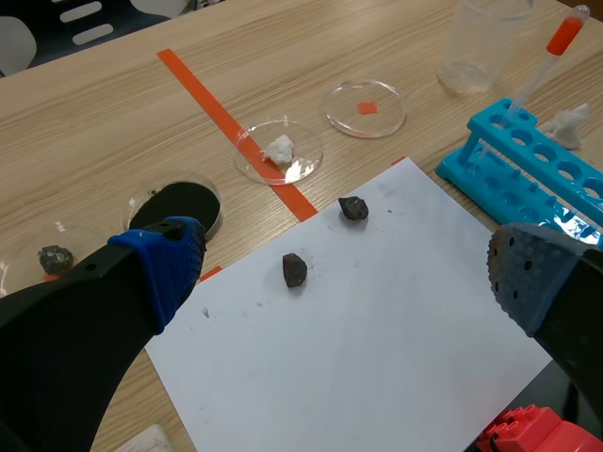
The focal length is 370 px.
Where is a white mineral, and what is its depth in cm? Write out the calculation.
Pixel: (280, 150)
Endpoints: (272, 142), (291, 161)
Apparent size = sqrt((291 - 272)^2 + (161 - 142)^2) = 27 px
True size ≈ 2.7 cm
Distance = focal length * true size / apparent size = 370 * 2.7 / 27 = 37.0 cm
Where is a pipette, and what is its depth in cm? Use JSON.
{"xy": [546, 61], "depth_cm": 26.4}
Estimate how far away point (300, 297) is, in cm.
30.2
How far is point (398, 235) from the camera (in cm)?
33.4
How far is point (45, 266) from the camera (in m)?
0.290
